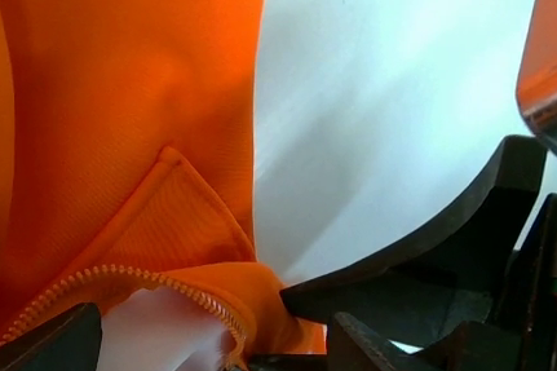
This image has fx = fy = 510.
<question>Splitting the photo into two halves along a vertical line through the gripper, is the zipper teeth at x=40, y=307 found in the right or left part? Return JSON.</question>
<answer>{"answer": "left"}</answer>
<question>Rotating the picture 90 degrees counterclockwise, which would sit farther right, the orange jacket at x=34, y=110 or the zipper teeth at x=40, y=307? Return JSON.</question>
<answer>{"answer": "the zipper teeth"}</answer>
